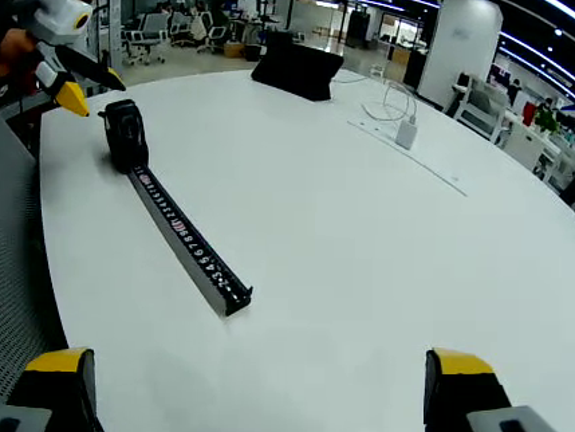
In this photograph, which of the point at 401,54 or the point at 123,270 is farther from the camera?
the point at 401,54

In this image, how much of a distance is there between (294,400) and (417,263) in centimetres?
21.1

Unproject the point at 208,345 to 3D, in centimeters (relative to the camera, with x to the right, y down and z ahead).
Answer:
(-5.8, 9.8, 19.4)

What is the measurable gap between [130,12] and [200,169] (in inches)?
225.97

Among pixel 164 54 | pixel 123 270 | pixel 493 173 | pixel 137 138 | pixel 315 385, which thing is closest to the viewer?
pixel 315 385

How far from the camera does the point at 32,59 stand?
20.6 centimetres

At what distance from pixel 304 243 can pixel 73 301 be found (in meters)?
0.234

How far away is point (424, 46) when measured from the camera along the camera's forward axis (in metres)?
4.127

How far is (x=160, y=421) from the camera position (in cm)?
14.0

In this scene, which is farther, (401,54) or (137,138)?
(401,54)

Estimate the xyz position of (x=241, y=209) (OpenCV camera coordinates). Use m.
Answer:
(-0.051, -0.007, 0.317)

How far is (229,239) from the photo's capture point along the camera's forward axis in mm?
280

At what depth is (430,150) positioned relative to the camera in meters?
0.566

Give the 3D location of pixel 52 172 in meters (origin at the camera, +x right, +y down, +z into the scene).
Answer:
(-0.338, -0.067, 0.307)

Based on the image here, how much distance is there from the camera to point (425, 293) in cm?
27.3

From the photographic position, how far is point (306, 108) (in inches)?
24.55

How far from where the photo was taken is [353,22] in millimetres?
4855

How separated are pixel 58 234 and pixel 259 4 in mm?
5723

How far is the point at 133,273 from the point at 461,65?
5246mm

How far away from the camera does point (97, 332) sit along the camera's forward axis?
0.175m

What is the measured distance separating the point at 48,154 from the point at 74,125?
11.7cm

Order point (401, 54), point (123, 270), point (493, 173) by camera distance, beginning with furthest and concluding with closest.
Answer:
point (401, 54)
point (493, 173)
point (123, 270)
